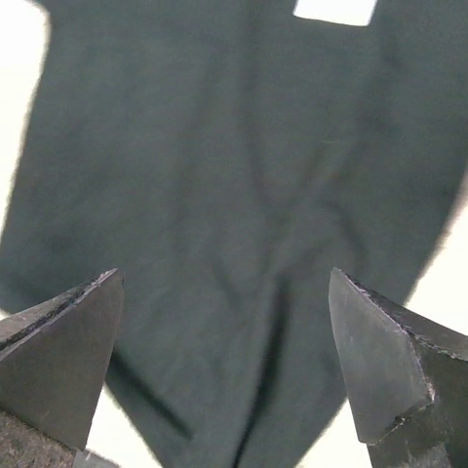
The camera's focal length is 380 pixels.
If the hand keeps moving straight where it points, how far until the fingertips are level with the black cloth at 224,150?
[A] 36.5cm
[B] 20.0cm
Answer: B
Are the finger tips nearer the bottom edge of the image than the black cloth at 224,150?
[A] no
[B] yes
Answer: B
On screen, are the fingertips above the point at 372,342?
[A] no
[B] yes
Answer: B
